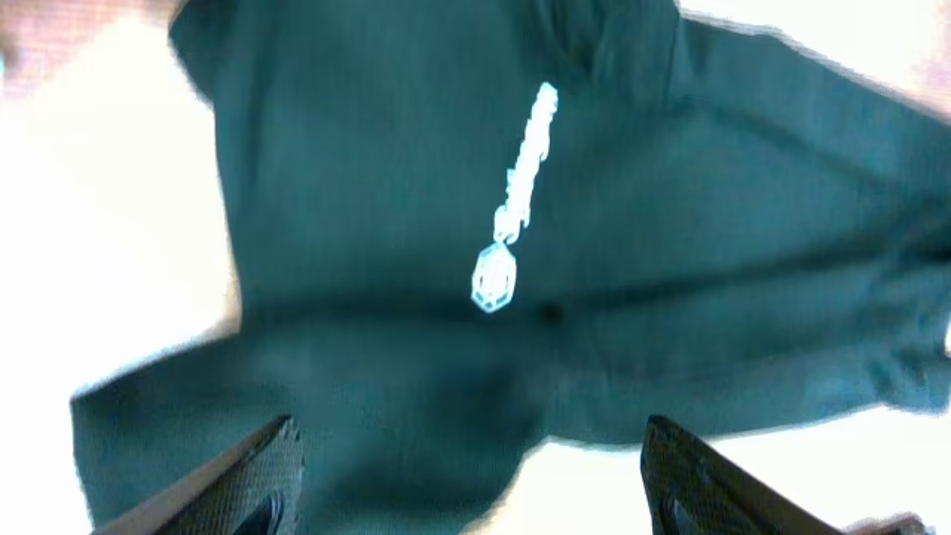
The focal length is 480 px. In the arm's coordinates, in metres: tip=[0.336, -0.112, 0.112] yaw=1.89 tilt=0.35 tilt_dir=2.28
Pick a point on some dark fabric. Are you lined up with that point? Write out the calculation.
Dark fabric: at (731, 306)
Where the gripper would land: (382, 262)
Error right in the image ~ 0.202 m
Error up in the image ~ -0.048 m
Image right, in the arm's axes = (cos(yaw), sin(yaw)) = (cos(1.89), sin(1.89)) = (-0.314, 0.949)
Image up, in the arm's axes = (-sin(yaw), cos(yaw)) = (-0.949, -0.314)
Move = error right * image right + error up * image up = 0.202 * (-0.314, 0.949) + (-0.048) * (-0.949, -0.314) = (-0.018, 0.207) m
New position = tip + move = (0.336, -0.112) + (-0.018, 0.207) = (0.318, 0.095) m
Length of the move = sqrt((-0.018)**2 + 0.207**2) = 0.208 m
Lined up (within 0.02 m)? 0.208 >= 0.02, so no
